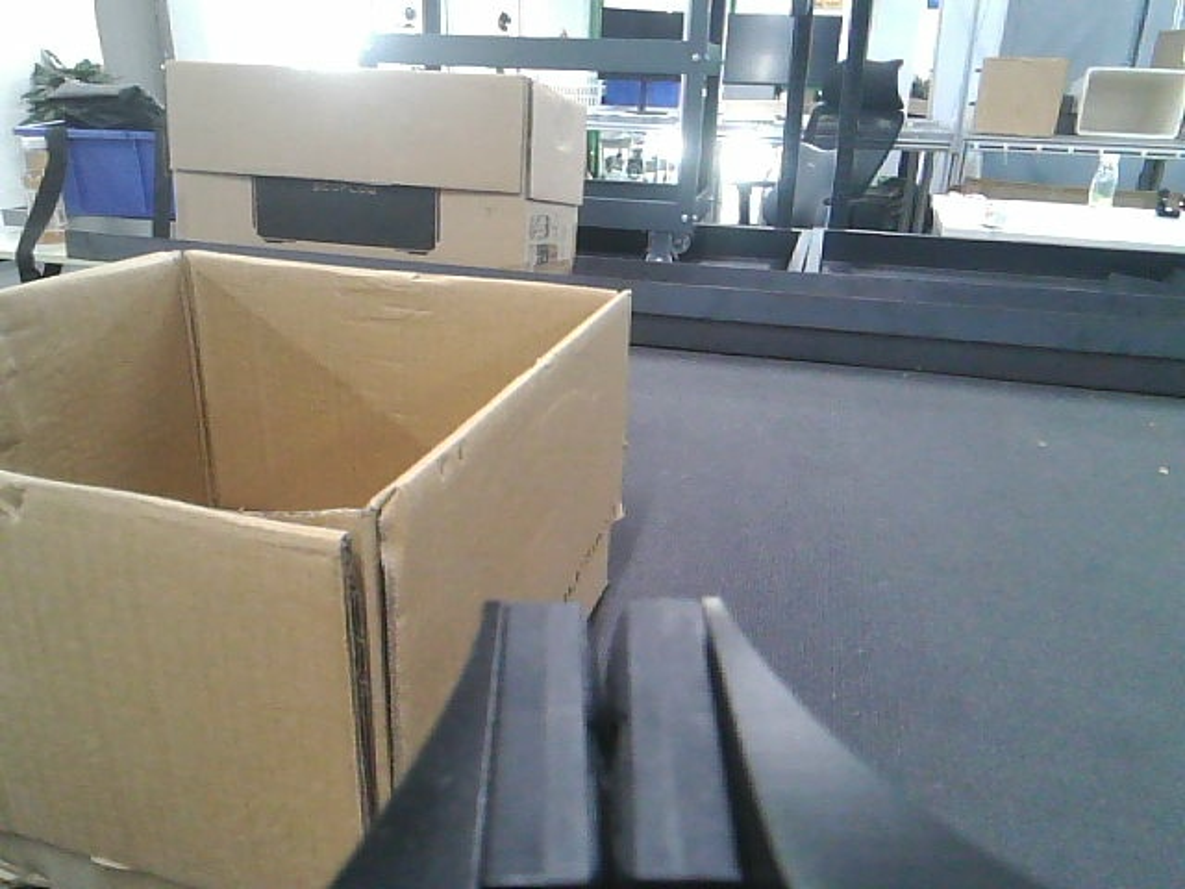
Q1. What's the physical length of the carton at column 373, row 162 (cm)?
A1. 51.7 cm

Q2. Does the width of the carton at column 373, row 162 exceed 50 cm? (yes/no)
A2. no

